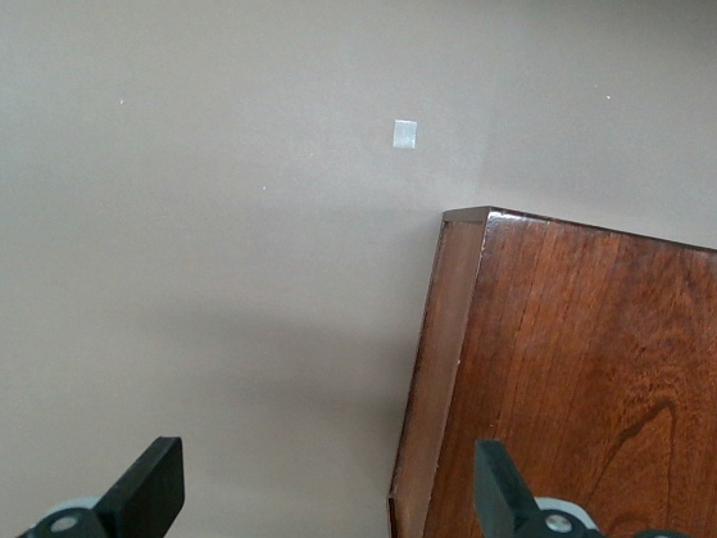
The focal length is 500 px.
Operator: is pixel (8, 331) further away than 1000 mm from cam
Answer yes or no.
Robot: No
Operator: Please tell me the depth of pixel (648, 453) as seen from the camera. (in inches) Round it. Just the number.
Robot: 14
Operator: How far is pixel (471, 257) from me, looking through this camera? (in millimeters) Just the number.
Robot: 376
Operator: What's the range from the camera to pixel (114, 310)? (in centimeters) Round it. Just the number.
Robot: 56
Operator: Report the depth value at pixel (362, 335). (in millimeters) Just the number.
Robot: 565
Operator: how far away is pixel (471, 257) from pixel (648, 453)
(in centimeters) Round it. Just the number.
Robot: 19
